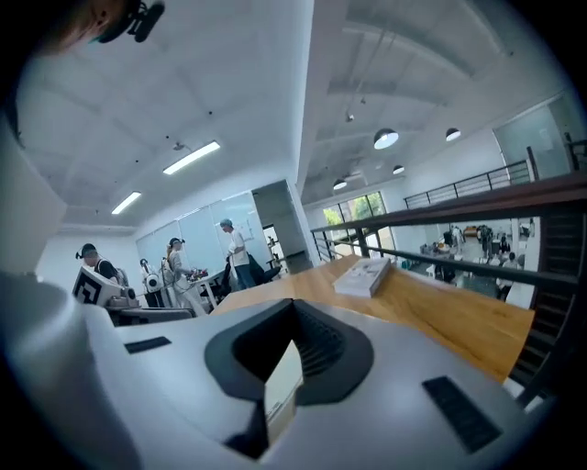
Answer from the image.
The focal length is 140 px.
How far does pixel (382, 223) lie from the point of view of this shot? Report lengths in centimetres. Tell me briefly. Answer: Measured from the camera, pixel (382, 223) is 72.5 cm away.
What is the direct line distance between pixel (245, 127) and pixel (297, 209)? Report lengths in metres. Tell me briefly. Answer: The segment joining pixel (245, 127) and pixel (297, 209) has a length of 2.174 m.
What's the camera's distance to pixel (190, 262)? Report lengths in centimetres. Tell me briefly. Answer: The z-distance from the camera to pixel (190, 262) is 294.6 cm.
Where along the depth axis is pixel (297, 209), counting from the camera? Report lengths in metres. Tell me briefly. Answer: Along the camera's viewing axis, pixel (297, 209) is 3.050 m out.
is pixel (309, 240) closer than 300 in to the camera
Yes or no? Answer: yes
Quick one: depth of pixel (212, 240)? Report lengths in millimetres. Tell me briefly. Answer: From where the picture was taken, pixel (212, 240) is about 2993 mm away.
